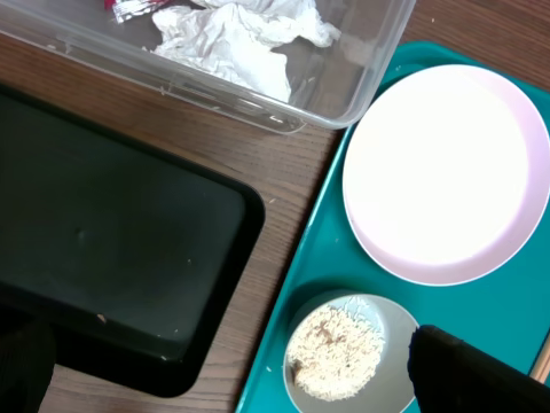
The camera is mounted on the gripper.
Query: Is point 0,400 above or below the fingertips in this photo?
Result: below
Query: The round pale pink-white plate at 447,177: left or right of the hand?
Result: right
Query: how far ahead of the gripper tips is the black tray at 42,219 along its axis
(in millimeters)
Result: 204 millimeters
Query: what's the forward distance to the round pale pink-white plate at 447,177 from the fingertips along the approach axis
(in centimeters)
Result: 23.8 centimeters
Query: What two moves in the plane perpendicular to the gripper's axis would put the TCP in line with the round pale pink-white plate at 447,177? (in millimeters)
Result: right: 191 millimeters; down: 49 millimeters
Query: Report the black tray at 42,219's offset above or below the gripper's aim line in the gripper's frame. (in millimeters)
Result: down: 74 millimeters
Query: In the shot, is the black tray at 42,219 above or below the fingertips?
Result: above
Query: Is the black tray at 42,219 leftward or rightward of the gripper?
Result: left
